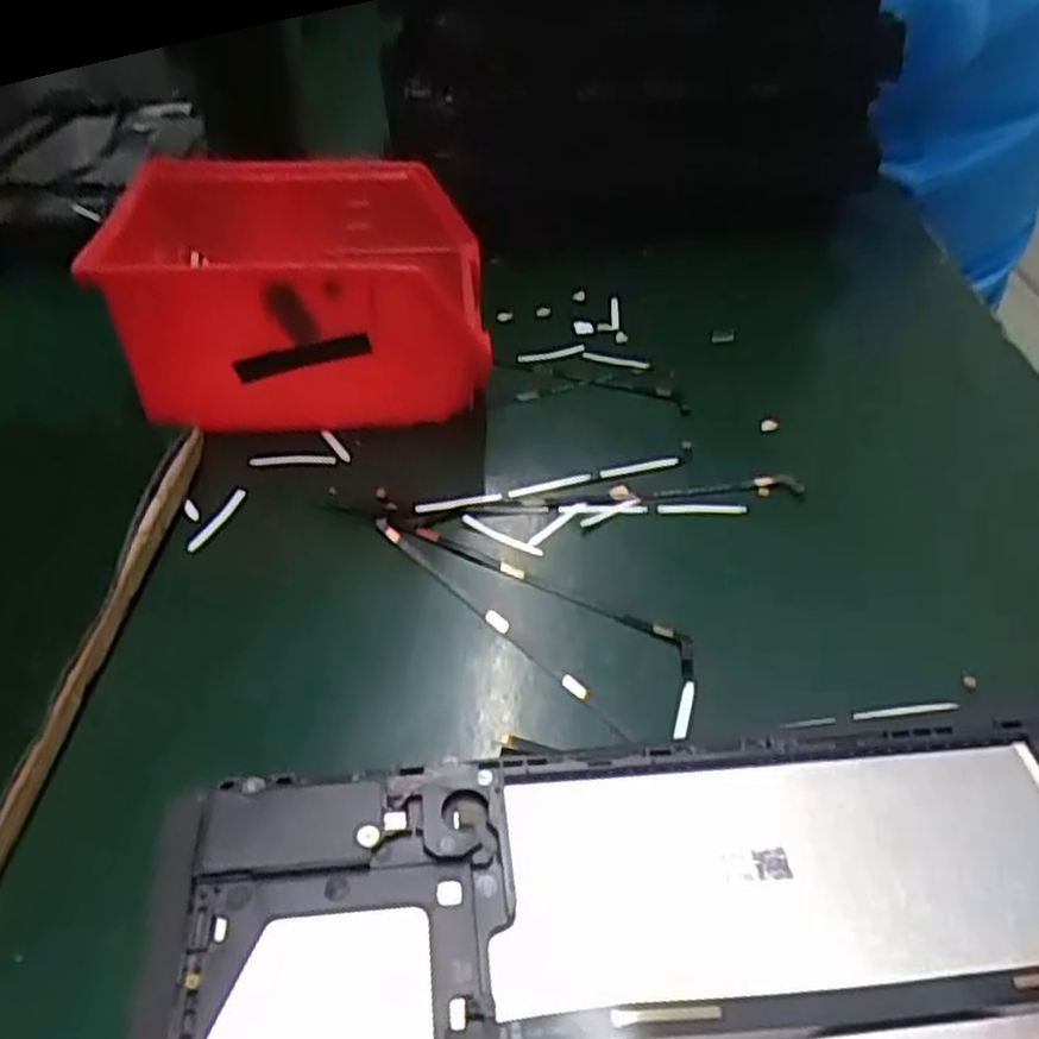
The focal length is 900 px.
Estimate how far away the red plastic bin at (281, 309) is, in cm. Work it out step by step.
Edge pixels: (71, 271), (481, 271)
True size: about 17.0 cm
Size in pixels = 481 - 71 = 410 px
Depth = focal length * true size / size in pixels = 900 * 17.0 / 410 = 37.3 cm
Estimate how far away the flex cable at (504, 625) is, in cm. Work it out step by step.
Edge pixels: (376, 529), (694, 665)
True size: about 11.2 cm
Size in pixels = sqrt((694 - 376)^2 + (665 - 529)^2) = 346 px
Depth = focal length * true size / size in pixels = 900 * 11.2 / 346 = 29.1 cm
